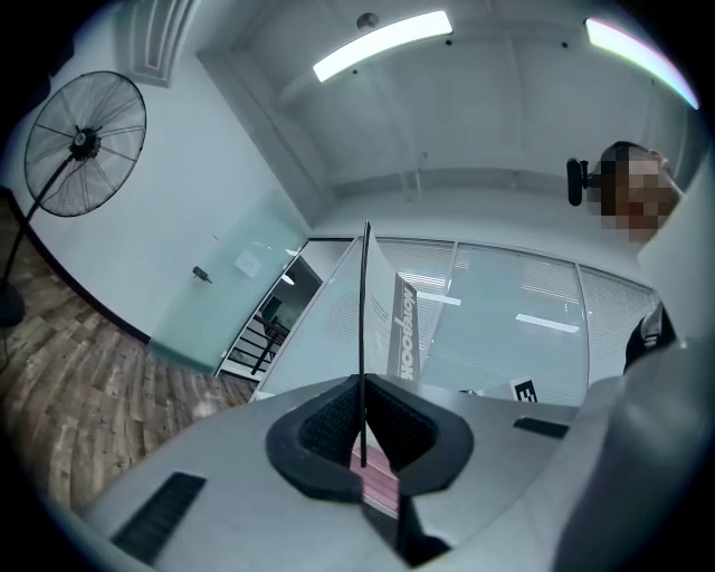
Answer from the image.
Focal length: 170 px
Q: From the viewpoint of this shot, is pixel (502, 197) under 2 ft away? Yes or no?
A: no
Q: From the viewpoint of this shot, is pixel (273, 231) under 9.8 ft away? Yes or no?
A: yes
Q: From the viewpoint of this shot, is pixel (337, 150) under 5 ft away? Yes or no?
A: no
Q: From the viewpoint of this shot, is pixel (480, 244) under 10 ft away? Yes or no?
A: yes
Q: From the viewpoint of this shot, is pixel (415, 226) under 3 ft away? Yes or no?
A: no
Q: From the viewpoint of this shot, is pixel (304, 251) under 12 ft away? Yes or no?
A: yes
